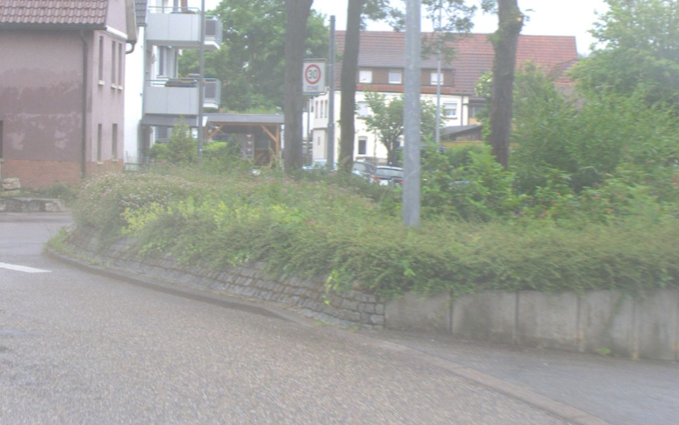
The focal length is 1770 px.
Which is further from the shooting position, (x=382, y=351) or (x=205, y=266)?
(x=205, y=266)

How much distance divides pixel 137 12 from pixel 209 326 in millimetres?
42508

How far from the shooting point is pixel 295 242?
50.2ft

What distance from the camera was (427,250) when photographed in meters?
13.6

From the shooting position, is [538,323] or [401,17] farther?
[401,17]

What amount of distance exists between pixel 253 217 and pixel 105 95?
33.6 meters

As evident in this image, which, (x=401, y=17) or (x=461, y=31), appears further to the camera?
(x=461, y=31)

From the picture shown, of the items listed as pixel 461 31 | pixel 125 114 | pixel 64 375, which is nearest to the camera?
pixel 64 375

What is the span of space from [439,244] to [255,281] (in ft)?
6.82

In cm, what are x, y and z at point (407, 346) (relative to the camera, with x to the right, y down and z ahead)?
(48, 95, 1262)

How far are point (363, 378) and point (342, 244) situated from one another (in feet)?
10.9

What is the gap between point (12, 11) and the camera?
4966 cm

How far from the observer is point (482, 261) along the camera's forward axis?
13.5 metres

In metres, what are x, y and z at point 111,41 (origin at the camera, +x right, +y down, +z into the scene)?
(-6.56, -4.90, 50.63)

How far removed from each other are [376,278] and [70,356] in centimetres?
286

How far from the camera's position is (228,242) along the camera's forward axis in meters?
16.5

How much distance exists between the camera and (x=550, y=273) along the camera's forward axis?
1351cm

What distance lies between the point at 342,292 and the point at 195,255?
294cm

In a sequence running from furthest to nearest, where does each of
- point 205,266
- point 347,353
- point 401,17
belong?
point 401,17 > point 205,266 > point 347,353

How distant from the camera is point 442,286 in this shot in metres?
13.4

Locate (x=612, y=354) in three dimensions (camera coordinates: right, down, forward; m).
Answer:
(2.10, 1.08, 13.70)

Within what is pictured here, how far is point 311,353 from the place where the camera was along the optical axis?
12.3 meters

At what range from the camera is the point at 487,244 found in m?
14.4
